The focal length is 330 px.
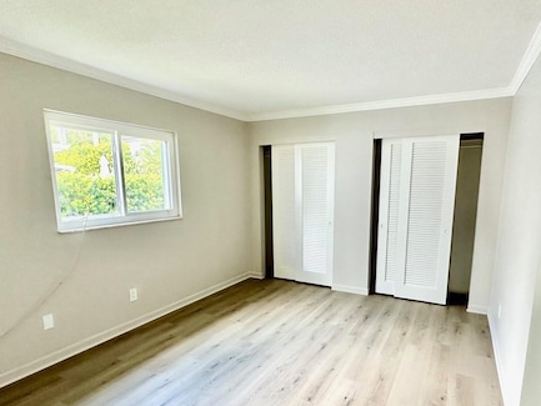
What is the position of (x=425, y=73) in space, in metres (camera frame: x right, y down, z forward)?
(1.32, -1.07, 2.81)

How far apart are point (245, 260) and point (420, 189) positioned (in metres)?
2.64

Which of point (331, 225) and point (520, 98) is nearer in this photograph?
point (520, 98)

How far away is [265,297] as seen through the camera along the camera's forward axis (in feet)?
13.5

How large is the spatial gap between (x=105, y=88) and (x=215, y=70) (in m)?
1.00

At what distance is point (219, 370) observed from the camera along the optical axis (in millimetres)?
2493

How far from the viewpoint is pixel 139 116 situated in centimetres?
341

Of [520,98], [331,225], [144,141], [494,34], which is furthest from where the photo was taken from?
[331,225]

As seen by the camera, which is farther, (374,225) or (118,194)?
(374,225)

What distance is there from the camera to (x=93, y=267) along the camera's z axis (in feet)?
9.76

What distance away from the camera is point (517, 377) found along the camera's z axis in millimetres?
1685

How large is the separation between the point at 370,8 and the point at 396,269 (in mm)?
2985

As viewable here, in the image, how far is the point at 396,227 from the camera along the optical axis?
3897mm

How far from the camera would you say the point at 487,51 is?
92.3 inches

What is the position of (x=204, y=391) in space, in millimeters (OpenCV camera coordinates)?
(-460, 1340, 2234)

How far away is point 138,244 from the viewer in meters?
3.37

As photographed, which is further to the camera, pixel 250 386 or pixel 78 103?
pixel 78 103

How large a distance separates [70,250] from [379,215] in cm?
325

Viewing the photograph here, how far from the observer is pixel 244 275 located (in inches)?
194

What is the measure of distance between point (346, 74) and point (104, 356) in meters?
3.15

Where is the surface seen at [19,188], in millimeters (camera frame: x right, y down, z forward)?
(-1774, -82, 2544)

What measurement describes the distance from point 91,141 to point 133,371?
1.96 metres

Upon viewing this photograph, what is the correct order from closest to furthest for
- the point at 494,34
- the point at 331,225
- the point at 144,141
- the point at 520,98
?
the point at 494,34 < the point at 520,98 < the point at 144,141 < the point at 331,225
